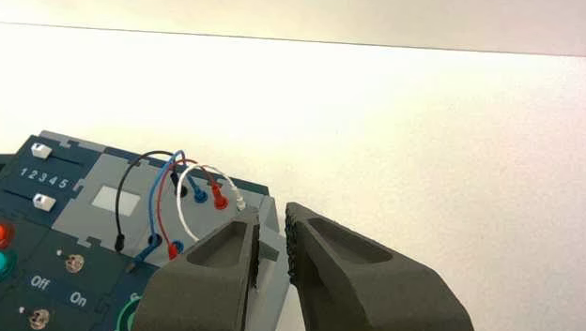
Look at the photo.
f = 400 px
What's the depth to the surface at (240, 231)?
0.110m
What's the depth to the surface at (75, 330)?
0.328m
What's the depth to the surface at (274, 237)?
0.369m
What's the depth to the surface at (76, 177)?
0.419m
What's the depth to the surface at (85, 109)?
0.584m
